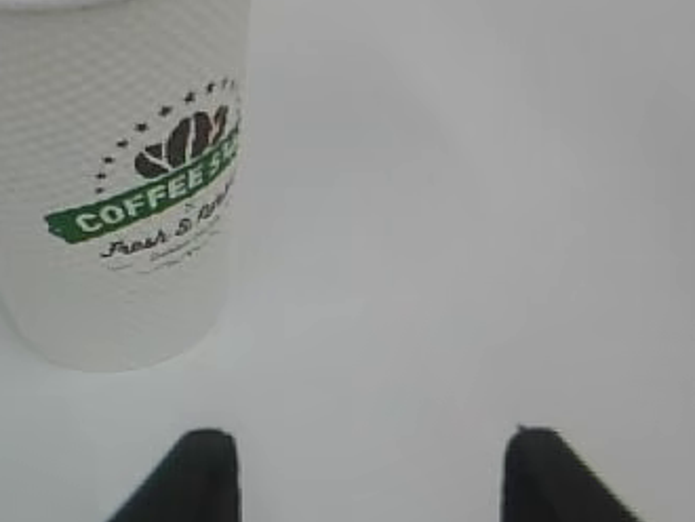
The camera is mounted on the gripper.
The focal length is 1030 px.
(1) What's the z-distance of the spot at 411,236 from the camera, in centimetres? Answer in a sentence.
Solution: The distance between the lens and the spot at 411,236 is 30.6 cm.
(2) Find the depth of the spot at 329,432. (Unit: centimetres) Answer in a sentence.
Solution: The spot at 329,432 lies at roughly 25.5 cm from the camera.
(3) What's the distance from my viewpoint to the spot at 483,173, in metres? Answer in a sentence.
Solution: The spot at 483,173 lies at roughly 0.327 m from the camera.
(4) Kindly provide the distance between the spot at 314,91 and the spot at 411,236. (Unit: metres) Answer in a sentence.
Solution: The real-world distance between the spot at 314,91 and the spot at 411,236 is approximately 0.083 m.
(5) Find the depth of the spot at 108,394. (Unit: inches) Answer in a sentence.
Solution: Relative to the camera, the spot at 108,394 sits at a depth of 10.4 in.
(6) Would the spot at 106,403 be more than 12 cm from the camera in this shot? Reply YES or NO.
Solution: YES
